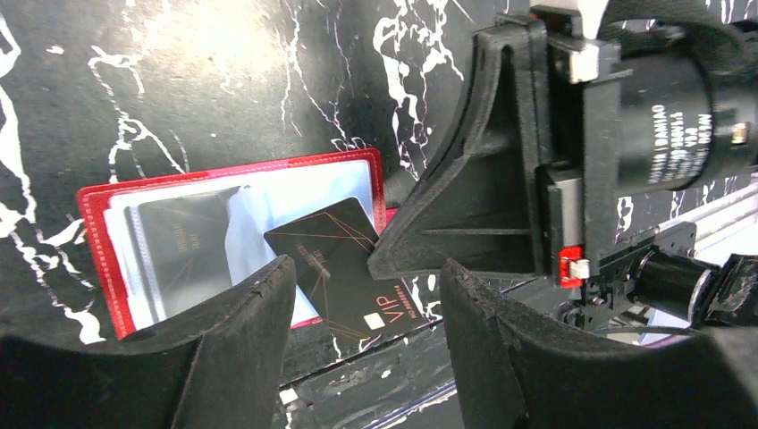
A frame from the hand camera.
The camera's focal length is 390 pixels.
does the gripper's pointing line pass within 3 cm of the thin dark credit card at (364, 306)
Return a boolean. False
